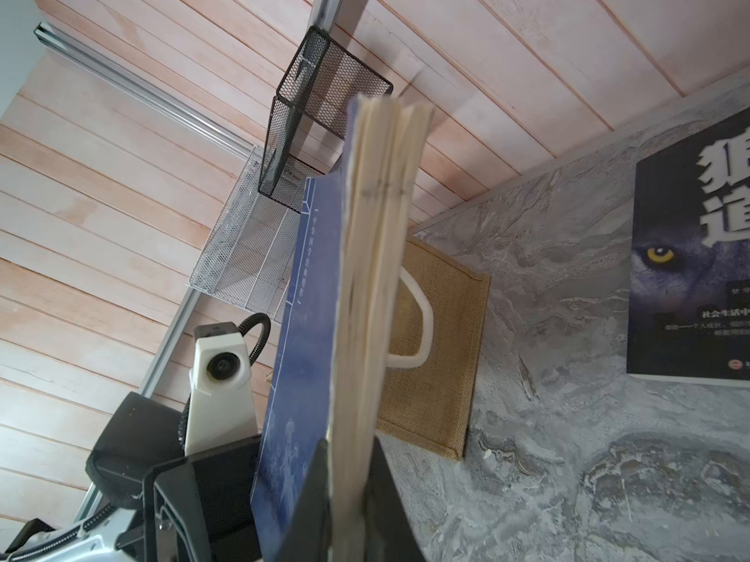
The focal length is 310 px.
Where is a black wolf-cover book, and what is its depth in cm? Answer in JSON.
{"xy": [693, 182], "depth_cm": 27.5}
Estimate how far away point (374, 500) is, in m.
0.069
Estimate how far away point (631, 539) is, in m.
0.233
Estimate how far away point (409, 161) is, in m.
0.065
